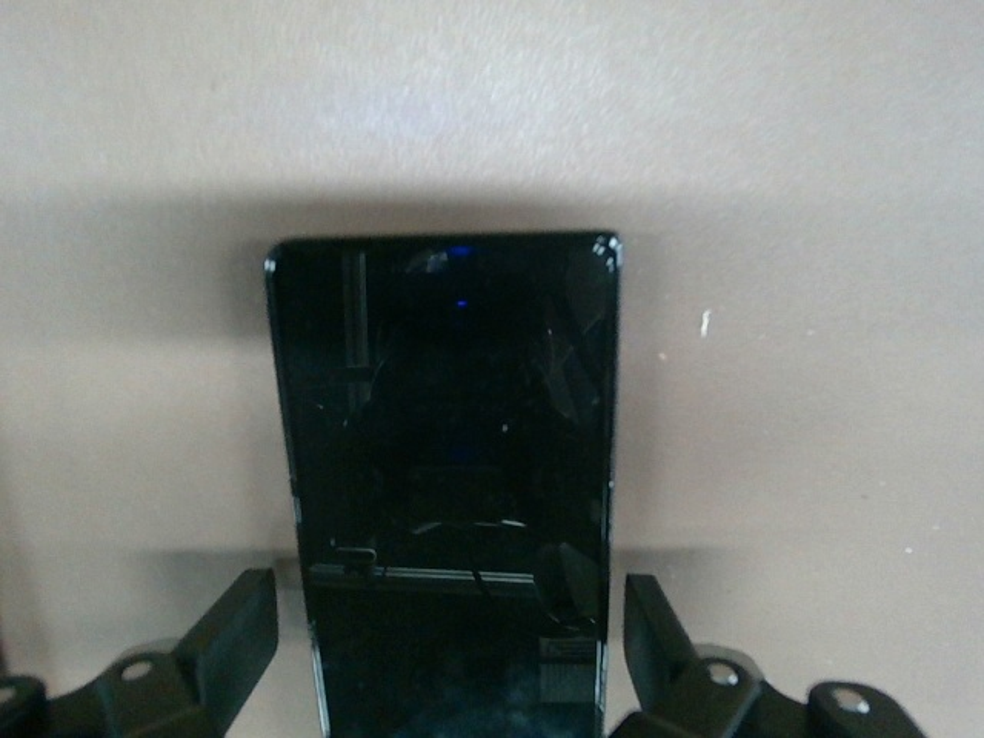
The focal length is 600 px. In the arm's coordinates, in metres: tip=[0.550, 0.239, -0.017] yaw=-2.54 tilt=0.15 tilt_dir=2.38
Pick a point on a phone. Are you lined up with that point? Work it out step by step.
Phone: at (446, 362)
Going straight down, the gripper lands at: (456, 587)
Error right in the picture ≈ 0.001 m
Error up in the picture ≈ 0.071 m
Picture right, in the arm's axes = (cos(yaw), sin(yaw)) = (cos(-2.54), sin(-2.54)) = (-0.824, -0.566)
Picture up, in the arm's axes = (-sin(yaw), cos(yaw)) = (0.566, -0.824)
Move = error right × picture right + error up × picture up = 0.001 × (-0.824, -0.566) + 0.071 × (0.566, -0.824) = (0.039, -0.059) m
Goal = tip + move = (0.550, 0.239) + (0.039, -0.059) = (0.589, 0.180) m
Length of the move = √(0.039² + (-0.059)²) = 0.071 m
Lined up (within 0.02 m)? 0.071 ≥ 0.02, so no
